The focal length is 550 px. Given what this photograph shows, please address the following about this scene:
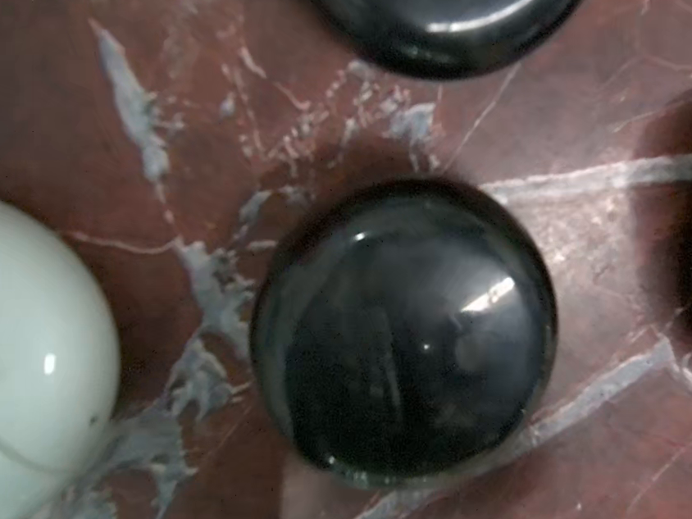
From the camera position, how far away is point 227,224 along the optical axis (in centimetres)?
9.7

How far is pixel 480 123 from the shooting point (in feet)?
0.307

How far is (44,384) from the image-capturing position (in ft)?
0.266

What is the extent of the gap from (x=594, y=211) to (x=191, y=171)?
0.235 ft

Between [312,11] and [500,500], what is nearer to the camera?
[312,11]

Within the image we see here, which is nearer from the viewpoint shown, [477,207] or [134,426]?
[477,207]

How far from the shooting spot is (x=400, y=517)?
11.2cm

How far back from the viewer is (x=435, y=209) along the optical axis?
79 millimetres

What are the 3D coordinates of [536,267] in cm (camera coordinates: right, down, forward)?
(3.0, 0.1, 8.1)

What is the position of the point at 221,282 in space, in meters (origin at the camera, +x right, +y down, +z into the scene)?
(-0.020, 0.004, 0.099)

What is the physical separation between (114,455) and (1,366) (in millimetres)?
33

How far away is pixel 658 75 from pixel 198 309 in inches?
3.57

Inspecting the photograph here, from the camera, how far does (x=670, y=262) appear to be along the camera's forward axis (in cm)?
10.1

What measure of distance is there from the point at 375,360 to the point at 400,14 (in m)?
0.045

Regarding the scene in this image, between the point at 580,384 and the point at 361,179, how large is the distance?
0.059 metres

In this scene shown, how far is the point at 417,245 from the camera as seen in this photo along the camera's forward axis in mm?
78

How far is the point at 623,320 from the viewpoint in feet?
0.341

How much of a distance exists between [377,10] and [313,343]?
0.142 ft

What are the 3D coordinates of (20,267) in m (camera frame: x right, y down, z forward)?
(-0.042, 0.001, 0.081)

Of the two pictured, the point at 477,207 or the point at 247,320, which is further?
the point at 247,320

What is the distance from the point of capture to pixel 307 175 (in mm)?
95
